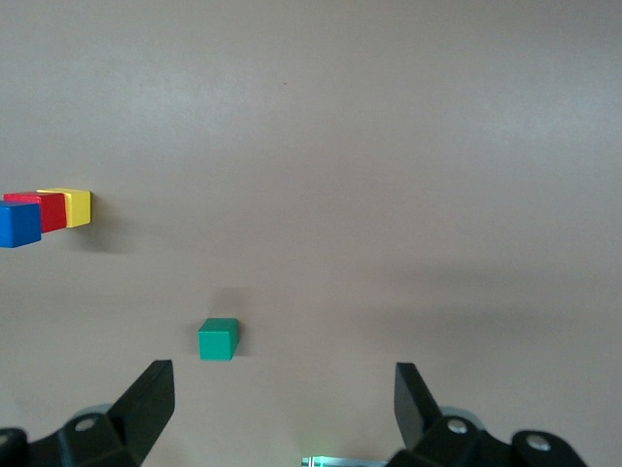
Input: What distance is the green cube from the robot's fingertips? Round it.
Output: The green cube sits 43 cm from the gripper's fingertips.
